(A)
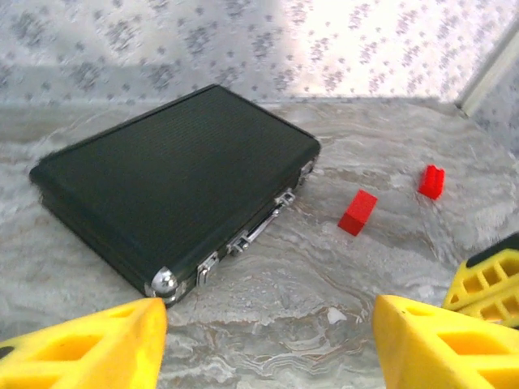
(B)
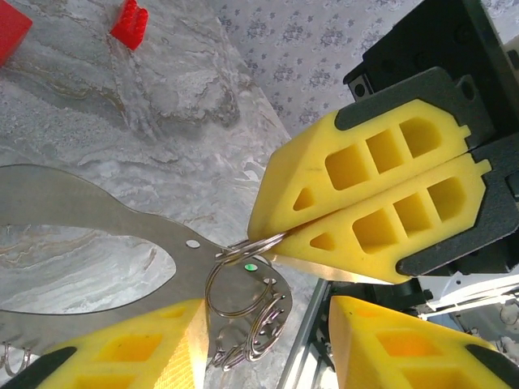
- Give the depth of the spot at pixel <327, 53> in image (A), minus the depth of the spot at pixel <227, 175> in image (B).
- 17.3 centimetres
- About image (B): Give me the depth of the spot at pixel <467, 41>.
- 9.8 centimetres
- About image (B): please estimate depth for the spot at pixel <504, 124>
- 9.7 centimetres
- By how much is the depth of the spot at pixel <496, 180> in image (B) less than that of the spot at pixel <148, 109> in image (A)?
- 44.0 centimetres
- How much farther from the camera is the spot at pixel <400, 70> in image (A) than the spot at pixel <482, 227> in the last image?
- 61.8 centimetres
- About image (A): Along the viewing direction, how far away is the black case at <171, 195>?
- 32.7 centimetres
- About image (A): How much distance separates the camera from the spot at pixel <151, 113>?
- 41.3 centimetres
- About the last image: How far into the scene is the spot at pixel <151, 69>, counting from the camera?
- 40.8 centimetres
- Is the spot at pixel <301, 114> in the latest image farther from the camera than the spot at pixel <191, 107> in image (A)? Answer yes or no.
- Yes
